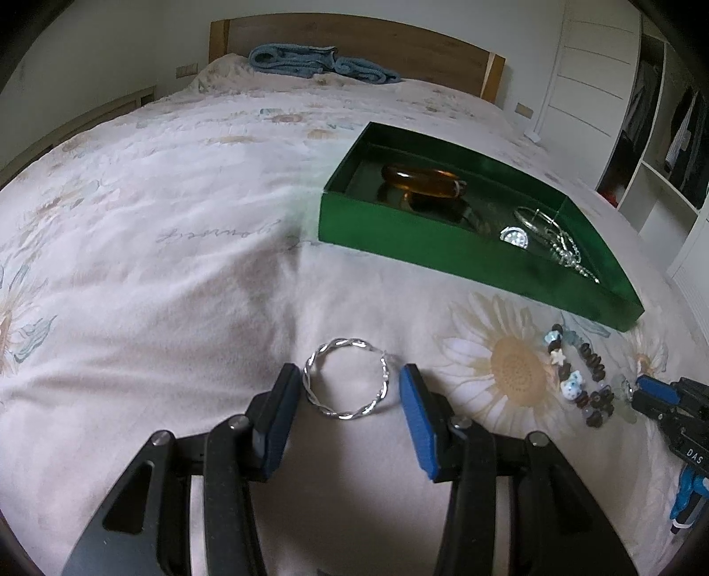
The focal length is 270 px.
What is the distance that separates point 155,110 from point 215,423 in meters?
1.026

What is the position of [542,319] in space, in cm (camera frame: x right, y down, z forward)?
(12.7, 1.4, 14.8)

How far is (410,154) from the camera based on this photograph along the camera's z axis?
301 mm

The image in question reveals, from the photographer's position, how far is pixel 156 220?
15.7 cm

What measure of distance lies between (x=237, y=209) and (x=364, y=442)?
165 mm

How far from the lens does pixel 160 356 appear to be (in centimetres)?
9.7

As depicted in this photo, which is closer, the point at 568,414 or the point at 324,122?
the point at 568,414

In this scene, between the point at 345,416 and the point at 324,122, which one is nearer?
the point at 345,416

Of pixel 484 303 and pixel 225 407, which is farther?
pixel 484 303

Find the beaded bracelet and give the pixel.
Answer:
(577, 379)

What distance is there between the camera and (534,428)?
9.8 centimetres

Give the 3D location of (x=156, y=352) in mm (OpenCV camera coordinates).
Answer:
(-88, 24, 98)

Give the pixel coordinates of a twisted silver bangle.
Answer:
(347, 379)

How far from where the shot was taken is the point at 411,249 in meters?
0.156

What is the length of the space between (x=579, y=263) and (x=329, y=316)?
27.7 cm

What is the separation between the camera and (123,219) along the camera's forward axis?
15.6 centimetres

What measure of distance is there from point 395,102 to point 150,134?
0.803 m

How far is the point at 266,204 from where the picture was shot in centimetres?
17.9

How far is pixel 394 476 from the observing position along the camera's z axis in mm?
84
